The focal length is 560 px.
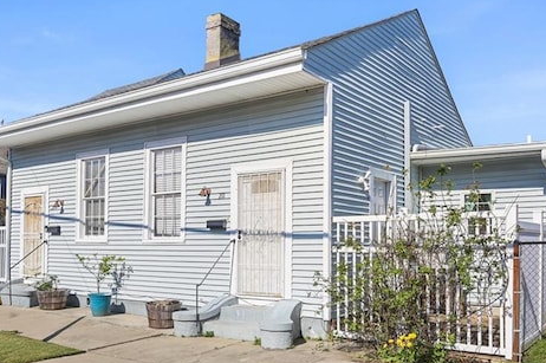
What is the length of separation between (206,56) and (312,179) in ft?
18.9

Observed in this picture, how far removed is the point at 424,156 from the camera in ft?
39.0

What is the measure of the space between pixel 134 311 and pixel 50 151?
15.1ft

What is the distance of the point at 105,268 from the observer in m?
11.1

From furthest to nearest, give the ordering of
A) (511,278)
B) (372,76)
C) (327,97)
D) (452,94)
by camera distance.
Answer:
1. (452,94)
2. (372,76)
3. (327,97)
4. (511,278)

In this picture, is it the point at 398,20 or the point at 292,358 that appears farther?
the point at 398,20

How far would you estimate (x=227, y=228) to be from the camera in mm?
9715

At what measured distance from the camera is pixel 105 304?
1066 cm

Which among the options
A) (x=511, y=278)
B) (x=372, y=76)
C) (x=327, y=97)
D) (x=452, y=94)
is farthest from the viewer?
(x=452, y=94)

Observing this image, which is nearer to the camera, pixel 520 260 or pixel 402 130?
pixel 520 260

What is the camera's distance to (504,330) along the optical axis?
6.97 meters

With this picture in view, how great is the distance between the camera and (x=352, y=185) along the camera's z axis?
9384 mm

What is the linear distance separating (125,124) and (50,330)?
4305mm

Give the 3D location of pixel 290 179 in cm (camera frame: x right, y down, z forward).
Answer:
(27, -4, 905)

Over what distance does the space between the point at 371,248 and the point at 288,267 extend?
5.54 ft

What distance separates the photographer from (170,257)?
10.5 meters

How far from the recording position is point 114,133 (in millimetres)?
11612

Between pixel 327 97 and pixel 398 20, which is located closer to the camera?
pixel 327 97

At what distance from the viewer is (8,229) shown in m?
13.8

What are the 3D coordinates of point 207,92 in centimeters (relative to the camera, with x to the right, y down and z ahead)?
(-108, -146, 914)

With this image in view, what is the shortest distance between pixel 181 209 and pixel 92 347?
3.17m

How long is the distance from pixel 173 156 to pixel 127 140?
4.34 feet

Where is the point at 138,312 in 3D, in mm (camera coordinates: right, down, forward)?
(-2645, 2588, 10856)
